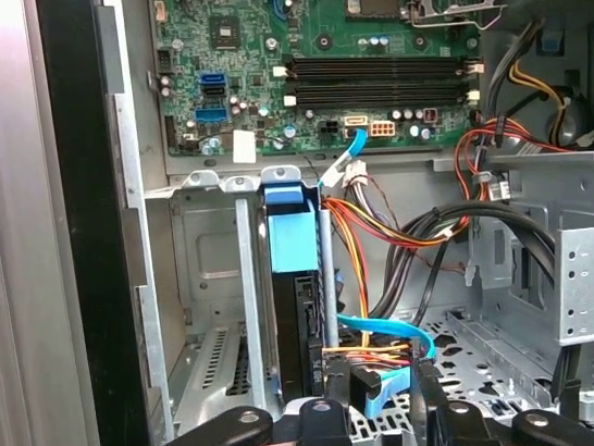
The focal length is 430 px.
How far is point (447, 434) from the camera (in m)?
0.097
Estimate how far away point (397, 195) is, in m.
0.367
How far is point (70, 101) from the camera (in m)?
0.159
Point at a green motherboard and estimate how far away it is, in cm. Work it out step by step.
Position in the image: (291, 50)
Edge pixels: (157, 55), (477, 51)
Apparent size = √((477 - 157)² + (55 - 51)²) = 320 px
Real size ≈ 24.6 cm
Distance = focal length × real size / apparent size = 430 × 24.6 / 320 = 33.1 cm
